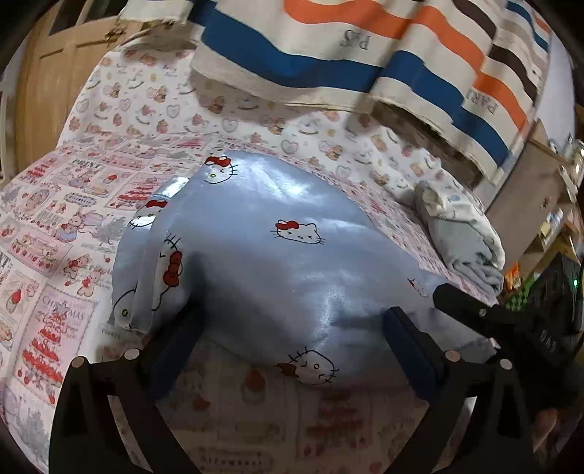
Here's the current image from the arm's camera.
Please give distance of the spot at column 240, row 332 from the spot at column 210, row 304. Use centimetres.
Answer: 2.0 centimeters
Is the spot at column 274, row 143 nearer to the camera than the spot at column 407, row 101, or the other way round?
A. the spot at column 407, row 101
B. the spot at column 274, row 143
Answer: A
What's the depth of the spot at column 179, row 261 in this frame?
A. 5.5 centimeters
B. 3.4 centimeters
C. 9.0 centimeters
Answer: C
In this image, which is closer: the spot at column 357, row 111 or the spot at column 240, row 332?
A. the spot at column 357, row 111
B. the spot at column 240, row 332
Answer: B
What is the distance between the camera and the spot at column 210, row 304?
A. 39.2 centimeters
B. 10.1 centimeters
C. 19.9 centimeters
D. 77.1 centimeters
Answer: B
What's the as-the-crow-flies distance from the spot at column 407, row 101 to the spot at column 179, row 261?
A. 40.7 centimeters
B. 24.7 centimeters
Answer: A
